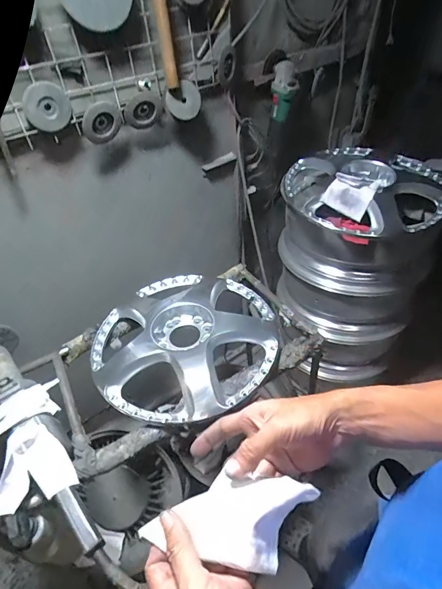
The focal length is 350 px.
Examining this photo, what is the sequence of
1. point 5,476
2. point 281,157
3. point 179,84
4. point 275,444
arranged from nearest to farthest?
point 275,444 < point 5,476 < point 179,84 < point 281,157

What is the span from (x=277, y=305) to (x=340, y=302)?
26.9cm

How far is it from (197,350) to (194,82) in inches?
25.55

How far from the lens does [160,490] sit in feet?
3.182

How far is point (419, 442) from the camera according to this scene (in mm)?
362

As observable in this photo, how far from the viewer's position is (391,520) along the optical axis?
0.375m

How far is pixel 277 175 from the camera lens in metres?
1.180

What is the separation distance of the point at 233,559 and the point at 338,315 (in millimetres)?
870

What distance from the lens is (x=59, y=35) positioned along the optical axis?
664mm

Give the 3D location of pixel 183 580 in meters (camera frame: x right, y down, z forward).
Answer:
(-0.029, 0.223, 0.272)

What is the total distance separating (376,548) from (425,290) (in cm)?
149.7

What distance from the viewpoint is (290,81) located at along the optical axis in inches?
37.09

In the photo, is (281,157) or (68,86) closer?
(68,86)

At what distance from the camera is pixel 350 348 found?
3.790ft

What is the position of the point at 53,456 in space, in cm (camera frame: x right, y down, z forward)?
(-29.3, 28.3, 60.9)

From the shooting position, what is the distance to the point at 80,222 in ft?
3.071

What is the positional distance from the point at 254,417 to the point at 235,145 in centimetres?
83.3

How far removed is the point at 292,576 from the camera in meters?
1.032

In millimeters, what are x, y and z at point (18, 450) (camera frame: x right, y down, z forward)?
(-339, 261, 586)

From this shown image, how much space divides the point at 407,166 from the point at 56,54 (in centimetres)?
89.3

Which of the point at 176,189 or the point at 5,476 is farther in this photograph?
the point at 176,189

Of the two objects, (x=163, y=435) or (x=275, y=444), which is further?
(x=163, y=435)

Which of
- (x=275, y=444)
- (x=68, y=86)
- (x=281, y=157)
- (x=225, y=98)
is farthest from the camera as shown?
(x=281, y=157)
